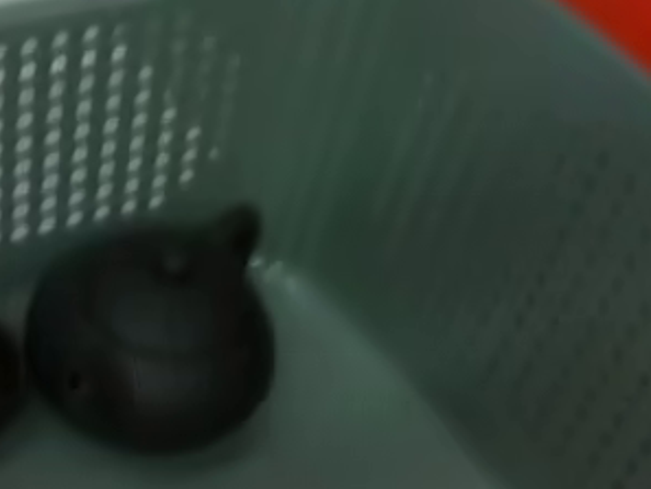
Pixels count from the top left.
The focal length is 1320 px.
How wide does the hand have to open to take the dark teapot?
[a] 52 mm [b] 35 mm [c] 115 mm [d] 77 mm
[d] 77 mm
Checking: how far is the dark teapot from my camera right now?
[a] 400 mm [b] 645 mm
[a] 400 mm
